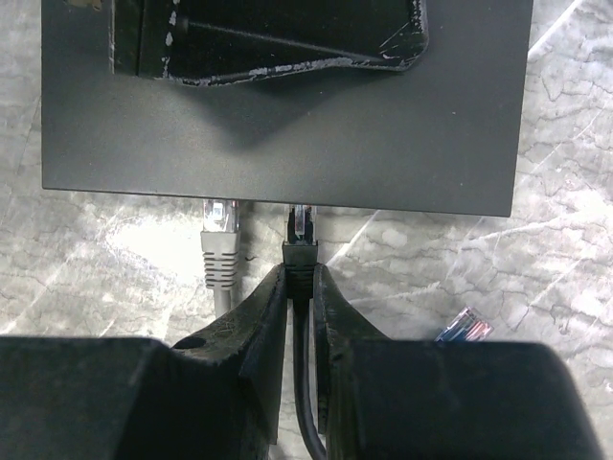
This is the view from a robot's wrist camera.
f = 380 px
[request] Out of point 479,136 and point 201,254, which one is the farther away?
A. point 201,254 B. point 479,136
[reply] A
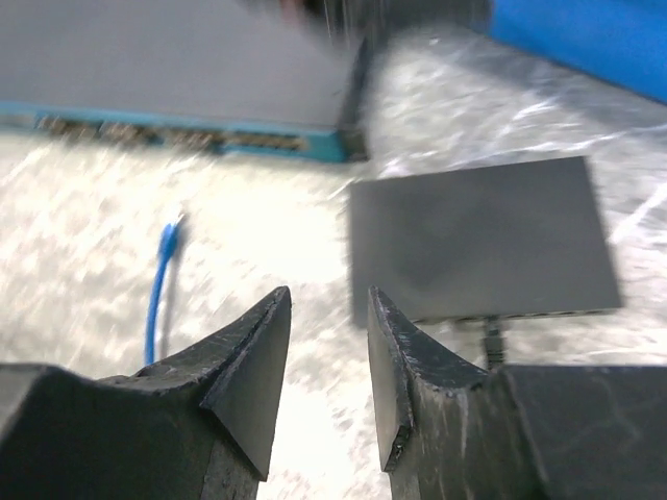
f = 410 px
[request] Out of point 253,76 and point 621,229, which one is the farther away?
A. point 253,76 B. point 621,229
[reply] A
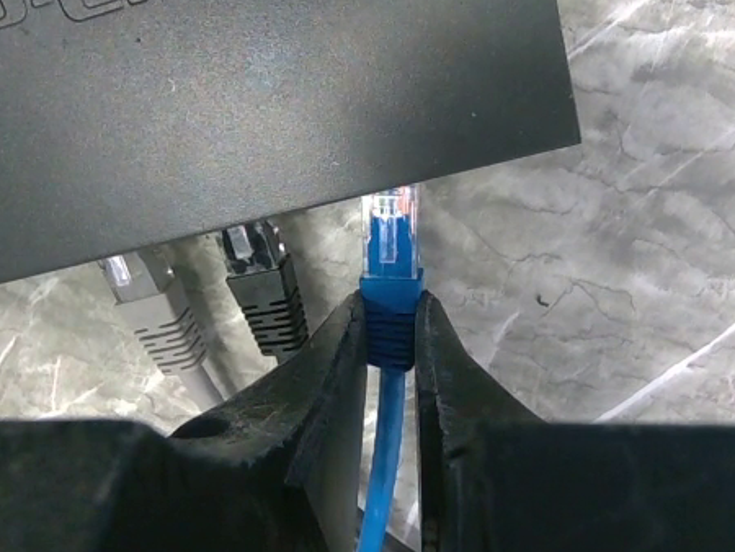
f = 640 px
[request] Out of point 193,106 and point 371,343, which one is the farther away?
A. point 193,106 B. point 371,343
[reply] B
